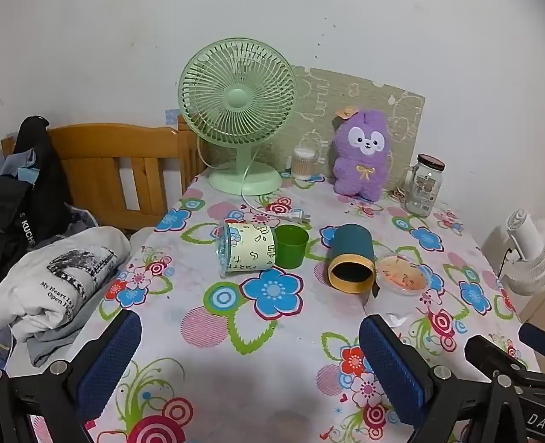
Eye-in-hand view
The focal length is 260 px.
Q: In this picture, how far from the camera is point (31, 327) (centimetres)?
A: 30.7 centimetres
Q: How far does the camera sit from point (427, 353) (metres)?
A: 0.265 metres
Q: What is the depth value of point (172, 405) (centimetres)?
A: 19.2 centimetres
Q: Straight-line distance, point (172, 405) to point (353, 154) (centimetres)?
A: 57.8 centimetres
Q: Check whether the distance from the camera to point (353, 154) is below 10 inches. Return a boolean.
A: false
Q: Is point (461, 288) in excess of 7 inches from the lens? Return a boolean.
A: true
